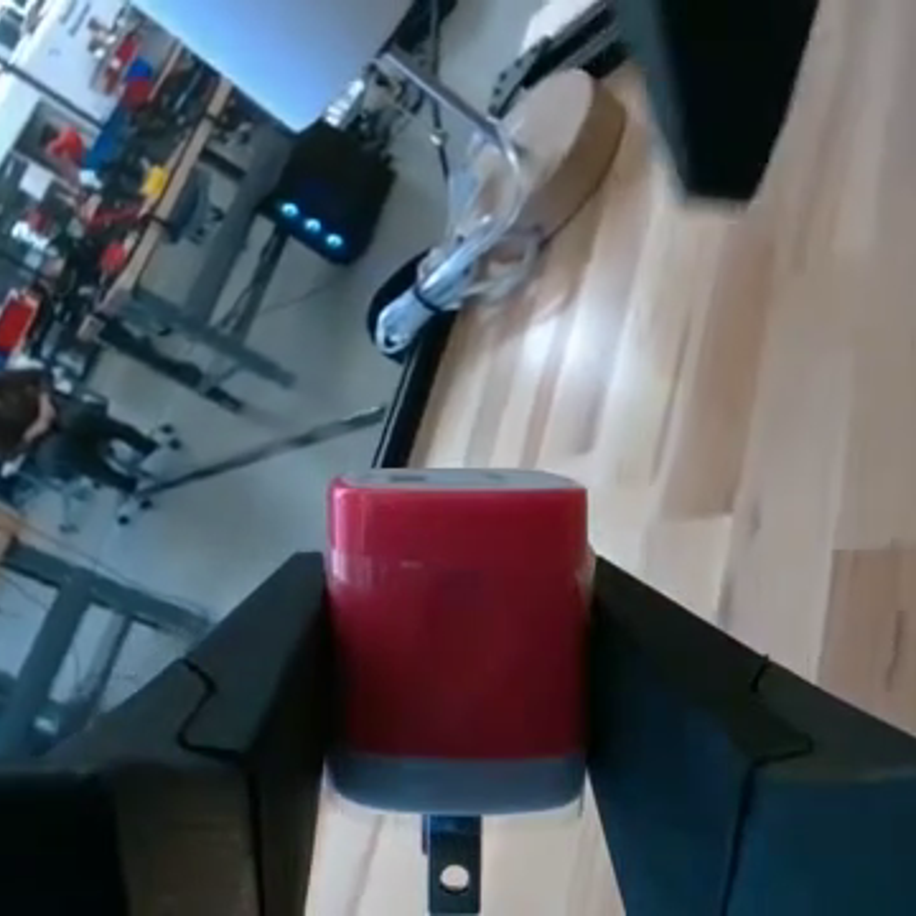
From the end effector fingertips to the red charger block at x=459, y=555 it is 3 cm.
